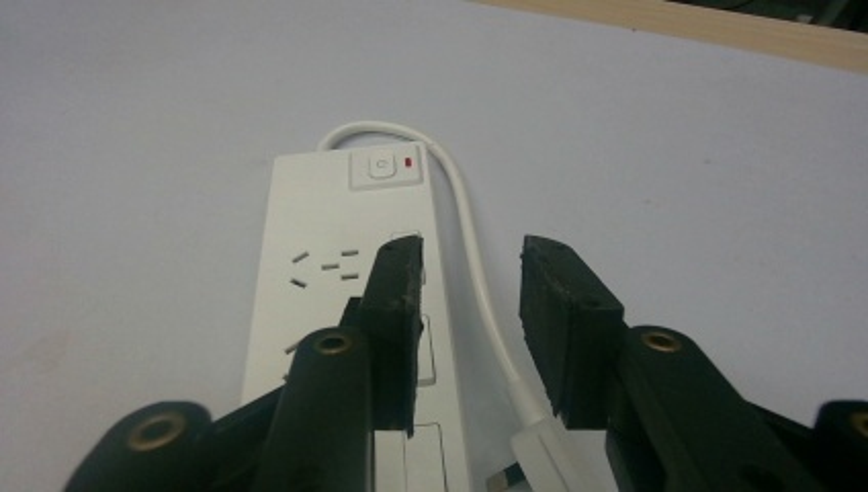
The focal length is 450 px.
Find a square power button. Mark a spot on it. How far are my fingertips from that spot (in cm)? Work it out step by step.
Where the fingertips would meet: pixel (468, 271), depth ≈ 11.2 cm
Square power button: pixel (383, 167), depth ≈ 23.4 cm
Ahead = object depth - fingertip depth = 23.4 - 11.2 = 12.2 cm
Right of the fingertips ≈ -3.5 cm
Down from the fingertips ≈ -4.8 cm
Straight-line distance = √(ahead² + right² + down²) = √(12.2² + (-3.5)² + (-4.8)²) = 13.6 cm
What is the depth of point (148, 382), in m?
0.202
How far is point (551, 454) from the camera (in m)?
0.147
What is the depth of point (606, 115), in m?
0.289
